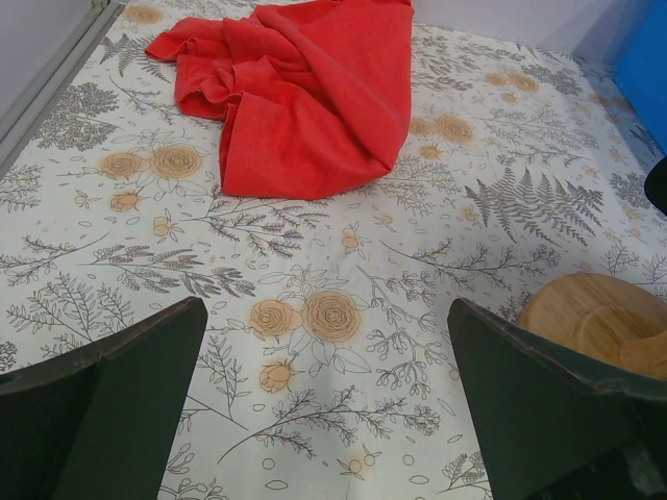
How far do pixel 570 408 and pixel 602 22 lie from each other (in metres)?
0.683

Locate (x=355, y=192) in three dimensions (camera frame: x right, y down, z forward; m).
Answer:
(0.017, -0.055, 0.346)

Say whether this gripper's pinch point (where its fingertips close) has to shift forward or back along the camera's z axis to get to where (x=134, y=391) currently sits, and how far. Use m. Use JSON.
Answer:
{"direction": "back", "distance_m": 0.051}

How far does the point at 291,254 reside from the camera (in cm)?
29.7

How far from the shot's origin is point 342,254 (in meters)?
0.306

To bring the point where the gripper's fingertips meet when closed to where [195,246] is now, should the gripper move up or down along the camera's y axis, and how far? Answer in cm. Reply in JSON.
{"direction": "up", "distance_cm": 2.5}

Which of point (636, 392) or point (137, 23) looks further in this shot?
point (137, 23)

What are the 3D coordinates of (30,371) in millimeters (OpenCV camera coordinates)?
(-63, 24, 82)

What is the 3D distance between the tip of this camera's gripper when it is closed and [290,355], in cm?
11.5

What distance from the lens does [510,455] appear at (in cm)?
10.1

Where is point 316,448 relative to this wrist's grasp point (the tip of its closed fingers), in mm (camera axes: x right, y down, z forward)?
(-7, 89, 75)

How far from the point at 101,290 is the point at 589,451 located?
267 millimetres

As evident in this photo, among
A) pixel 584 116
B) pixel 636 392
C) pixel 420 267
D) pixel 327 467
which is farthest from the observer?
pixel 584 116

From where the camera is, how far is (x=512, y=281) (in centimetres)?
32.0

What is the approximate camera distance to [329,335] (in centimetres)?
26.5

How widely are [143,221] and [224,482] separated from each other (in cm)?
18.3

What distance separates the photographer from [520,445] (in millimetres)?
96

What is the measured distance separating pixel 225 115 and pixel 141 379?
296 millimetres

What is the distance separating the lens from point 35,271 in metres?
0.253

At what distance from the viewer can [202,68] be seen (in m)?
0.385

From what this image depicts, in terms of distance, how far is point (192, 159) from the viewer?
1.091 ft

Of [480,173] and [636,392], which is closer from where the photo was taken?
[636,392]

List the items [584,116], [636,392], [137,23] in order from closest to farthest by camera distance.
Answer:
[636,392], [137,23], [584,116]

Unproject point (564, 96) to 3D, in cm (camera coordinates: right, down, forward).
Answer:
(29.4, -20.6, 51.6)

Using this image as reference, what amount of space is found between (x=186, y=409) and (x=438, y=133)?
1.127 feet

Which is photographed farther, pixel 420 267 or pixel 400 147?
pixel 400 147

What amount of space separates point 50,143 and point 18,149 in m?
0.022
